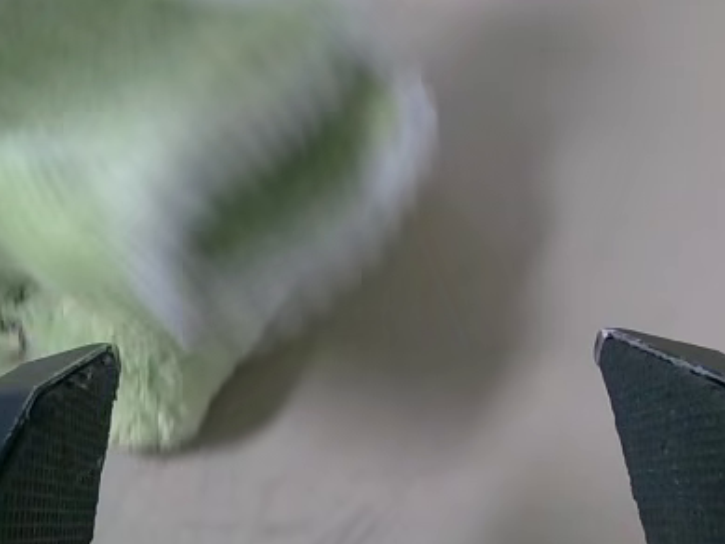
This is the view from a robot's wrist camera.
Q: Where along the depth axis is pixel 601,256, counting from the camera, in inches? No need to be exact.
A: 7 inches
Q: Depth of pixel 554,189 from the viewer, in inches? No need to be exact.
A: 7 inches
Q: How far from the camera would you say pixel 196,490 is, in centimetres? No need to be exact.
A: 15 centimetres
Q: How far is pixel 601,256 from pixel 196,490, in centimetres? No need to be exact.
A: 10 centimetres
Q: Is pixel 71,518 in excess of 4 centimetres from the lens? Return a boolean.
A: true
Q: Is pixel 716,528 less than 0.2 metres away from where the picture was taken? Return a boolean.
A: true
